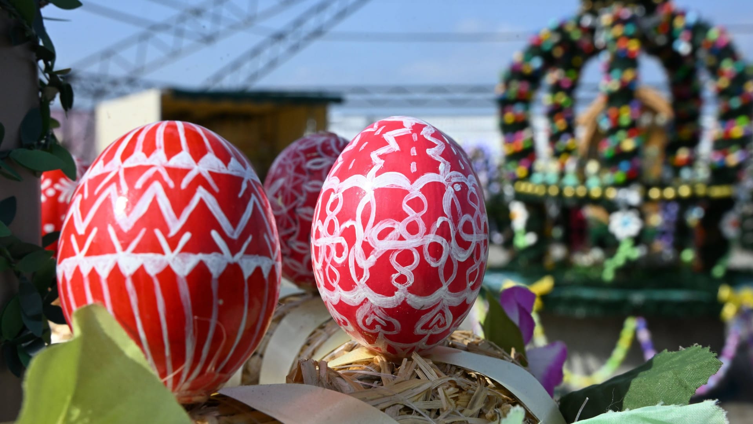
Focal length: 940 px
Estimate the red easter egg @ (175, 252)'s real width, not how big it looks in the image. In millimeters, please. Something like 51 millimeters.
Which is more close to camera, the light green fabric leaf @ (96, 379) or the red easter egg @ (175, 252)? The nearer one is the light green fabric leaf.
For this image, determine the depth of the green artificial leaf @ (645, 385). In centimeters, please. That's 24.4 centimeters.
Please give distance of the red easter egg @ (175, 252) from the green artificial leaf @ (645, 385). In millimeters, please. Best guess: 125 millimeters.
